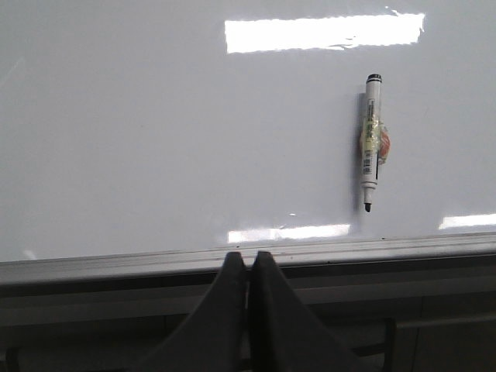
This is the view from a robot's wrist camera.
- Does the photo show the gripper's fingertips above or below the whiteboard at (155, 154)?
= below
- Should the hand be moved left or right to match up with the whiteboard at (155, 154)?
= left
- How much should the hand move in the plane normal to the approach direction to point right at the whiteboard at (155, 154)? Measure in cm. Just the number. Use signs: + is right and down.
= -8.3, 3.9
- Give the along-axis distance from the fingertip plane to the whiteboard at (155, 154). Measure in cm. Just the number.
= 24.1
